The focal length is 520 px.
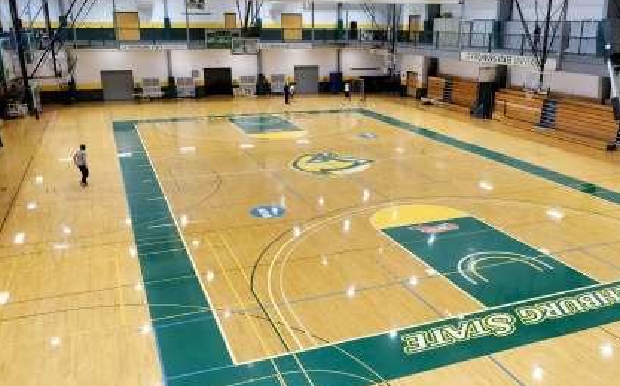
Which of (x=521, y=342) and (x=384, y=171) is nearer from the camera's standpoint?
(x=521, y=342)

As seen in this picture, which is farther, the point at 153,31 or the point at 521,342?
the point at 153,31

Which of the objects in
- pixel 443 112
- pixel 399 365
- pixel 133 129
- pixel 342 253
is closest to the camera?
pixel 399 365

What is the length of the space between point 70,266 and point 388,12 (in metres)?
33.1

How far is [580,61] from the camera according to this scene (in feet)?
68.1

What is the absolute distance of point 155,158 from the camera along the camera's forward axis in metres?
20.7

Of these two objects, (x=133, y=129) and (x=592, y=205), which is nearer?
(x=592, y=205)

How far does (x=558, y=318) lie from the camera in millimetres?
9096

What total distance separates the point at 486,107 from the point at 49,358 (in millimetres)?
26303

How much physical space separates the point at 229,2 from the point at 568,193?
92.2 ft

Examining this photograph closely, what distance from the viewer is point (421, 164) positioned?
1952 cm

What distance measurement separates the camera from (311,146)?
2264cm

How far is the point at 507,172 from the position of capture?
18268 millimetres

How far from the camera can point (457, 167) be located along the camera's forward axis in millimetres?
19093

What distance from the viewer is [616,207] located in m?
14.7

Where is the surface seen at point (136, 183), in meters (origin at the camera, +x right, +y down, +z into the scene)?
(-5.73, -0.35, 17.56)

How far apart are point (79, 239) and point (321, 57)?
29.5m

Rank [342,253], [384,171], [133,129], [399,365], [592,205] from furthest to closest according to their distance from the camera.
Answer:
[133,129] → [384,171] → [592,205] → [342,253] → [399,365]

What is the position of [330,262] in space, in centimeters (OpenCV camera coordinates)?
(48, 152, 1153)

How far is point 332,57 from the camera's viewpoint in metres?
39.7

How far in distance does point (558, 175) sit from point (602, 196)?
243 cm

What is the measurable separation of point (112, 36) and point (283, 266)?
92.7ft

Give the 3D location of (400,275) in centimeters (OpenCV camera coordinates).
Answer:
(192, 172, 1083)
